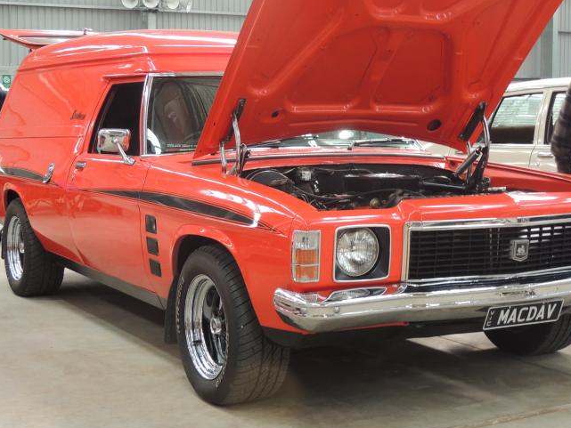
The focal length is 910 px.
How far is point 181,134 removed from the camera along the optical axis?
15.6 feet

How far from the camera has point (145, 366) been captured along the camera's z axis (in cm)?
468

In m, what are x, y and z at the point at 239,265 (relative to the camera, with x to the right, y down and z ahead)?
(-0.19, 0.21, 3.72)

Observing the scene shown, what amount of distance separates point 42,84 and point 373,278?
355 cm

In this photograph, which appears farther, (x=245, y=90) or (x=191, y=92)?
(x=191, y=92)

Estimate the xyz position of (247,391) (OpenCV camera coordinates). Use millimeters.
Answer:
(-160, 748, 3867)

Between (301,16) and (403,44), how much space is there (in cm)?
68

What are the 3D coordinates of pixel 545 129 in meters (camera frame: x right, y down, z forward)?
(1.92, -0.62, 6.67)

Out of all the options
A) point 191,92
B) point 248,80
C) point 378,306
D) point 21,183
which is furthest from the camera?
point 21,183

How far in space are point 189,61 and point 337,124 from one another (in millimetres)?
917

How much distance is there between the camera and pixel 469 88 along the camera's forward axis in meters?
4.74

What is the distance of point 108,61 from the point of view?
211 inches

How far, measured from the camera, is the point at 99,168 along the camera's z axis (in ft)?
16.4

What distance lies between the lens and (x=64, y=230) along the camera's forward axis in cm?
553

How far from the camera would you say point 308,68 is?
166 inches

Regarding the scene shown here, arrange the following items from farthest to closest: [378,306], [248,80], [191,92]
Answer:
[191,92] → [248,80] → [378,306]

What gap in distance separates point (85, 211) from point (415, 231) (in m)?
2.30

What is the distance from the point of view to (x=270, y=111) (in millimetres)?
4311

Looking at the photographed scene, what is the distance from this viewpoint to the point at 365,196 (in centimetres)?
440

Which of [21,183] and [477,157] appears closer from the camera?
[477,157]

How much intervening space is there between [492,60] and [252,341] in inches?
78.3

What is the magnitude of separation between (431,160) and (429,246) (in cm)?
154
